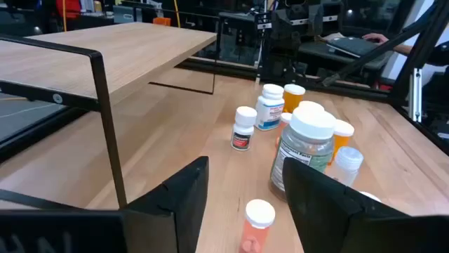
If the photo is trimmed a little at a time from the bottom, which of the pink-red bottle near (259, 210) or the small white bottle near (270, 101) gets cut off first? the pink-red bottle
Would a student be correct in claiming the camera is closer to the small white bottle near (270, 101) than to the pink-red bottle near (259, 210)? no
